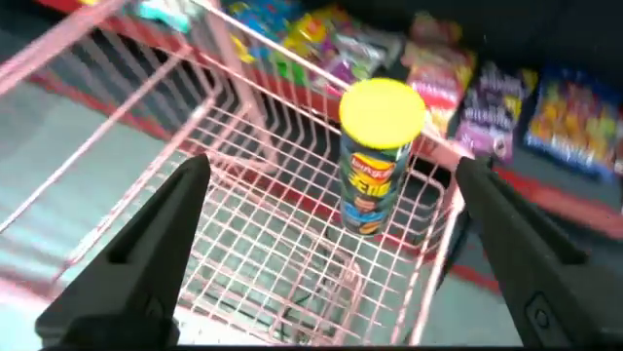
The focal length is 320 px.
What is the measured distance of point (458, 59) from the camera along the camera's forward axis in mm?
723

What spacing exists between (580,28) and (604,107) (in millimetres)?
170

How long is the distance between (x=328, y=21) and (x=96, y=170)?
0.921 metres

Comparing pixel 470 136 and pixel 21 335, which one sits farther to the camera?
pixel 21 335

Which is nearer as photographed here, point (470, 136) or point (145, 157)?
point (470, 136)

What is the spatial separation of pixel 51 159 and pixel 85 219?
1.117 feet

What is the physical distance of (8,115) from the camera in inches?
48.64

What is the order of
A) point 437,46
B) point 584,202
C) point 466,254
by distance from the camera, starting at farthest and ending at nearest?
point 466,254
point 437,46
point 584,202

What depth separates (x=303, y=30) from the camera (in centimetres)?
75.3

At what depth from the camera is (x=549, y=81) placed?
685 mm

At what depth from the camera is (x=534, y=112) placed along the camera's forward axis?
0.661 meters

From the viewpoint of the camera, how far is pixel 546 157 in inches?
24.92

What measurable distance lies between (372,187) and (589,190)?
546mm

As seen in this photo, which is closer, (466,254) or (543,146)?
(543,146)

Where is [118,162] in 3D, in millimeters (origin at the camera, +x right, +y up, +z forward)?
(-690, 68, 1105)

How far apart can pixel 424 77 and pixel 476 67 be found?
0.491ft

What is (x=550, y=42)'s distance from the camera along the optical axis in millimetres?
663

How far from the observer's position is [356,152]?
11.44 inches

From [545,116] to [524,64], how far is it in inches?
5.66

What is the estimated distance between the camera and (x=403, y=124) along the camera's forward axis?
0.910 ft

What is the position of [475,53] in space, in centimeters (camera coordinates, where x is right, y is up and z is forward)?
(37.3, 29.9, 73.8)

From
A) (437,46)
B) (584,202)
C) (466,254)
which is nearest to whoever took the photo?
(584,202)

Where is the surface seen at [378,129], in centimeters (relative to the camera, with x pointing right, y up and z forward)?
(5.5, 4.5, 27.7)
